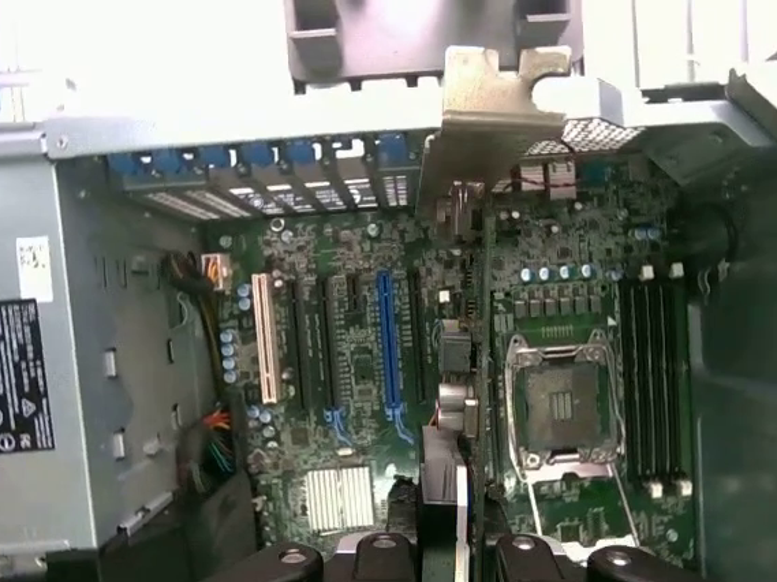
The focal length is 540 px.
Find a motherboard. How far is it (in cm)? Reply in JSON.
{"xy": [354, 321], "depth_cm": 36.8}
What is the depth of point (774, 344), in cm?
27.8
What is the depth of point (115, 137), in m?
0.214
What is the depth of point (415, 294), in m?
0.357
